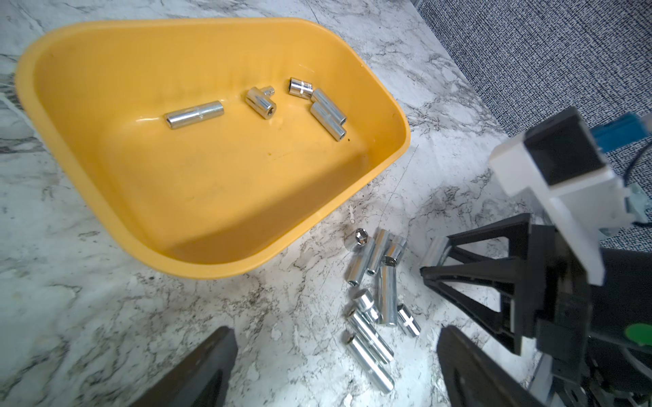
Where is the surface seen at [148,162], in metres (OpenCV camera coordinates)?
(-0.133, -0.030, 0.164)

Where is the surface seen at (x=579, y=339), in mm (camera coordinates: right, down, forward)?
(144, 73, 133)

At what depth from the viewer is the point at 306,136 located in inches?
9.50

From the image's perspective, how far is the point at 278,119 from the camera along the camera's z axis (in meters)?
0.233

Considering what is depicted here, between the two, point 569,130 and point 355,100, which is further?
point 355,100

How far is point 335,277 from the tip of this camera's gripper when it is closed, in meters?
0.099

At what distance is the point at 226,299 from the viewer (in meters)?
0.153

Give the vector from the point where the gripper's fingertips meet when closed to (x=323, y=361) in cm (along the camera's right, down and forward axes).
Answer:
(-0.7, 5.4, 7.0)

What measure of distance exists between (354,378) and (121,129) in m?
0.239

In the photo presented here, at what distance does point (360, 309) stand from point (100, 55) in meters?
0.231

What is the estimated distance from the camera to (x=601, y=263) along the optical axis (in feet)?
0.423

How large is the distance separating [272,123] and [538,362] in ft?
1.249

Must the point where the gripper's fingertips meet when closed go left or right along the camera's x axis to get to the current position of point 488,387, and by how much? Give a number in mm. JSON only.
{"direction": "right", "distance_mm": 43}

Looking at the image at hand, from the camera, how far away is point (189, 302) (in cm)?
14.5

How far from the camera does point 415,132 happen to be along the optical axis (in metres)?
0.343

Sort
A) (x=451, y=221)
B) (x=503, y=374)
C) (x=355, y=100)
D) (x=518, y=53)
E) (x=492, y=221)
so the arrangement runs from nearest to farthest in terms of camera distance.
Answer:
1. (x=503, y=374)
2. (x=355, y=100)
3. (x=451, y=221)
4. (x=492, y=221)
5. (x=518, y=53)

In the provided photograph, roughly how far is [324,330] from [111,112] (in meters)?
0.207

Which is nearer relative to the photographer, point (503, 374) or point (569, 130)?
point (503, 374)

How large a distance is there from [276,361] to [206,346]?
0.088 meters

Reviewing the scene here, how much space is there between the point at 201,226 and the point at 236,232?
0.024 metres

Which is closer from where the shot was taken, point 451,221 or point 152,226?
point 152,226

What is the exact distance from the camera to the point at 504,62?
1.681ft

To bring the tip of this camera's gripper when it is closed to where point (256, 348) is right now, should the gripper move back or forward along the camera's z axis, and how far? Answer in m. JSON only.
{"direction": "forward", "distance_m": 0.055}

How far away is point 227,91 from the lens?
213mm

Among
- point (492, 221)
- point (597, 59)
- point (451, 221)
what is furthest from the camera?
point (597, 59)

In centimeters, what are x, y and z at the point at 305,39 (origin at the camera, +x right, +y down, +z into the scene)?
(-2.8, -15.8, 22.9)

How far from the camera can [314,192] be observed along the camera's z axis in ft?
0.712
